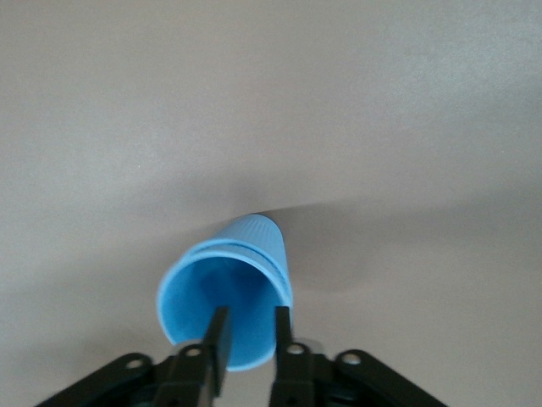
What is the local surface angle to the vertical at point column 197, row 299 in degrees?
6 deg.

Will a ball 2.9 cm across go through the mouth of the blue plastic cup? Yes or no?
Yes.

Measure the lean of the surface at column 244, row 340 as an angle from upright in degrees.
6 deg.

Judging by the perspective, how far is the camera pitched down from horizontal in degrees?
74 deg.

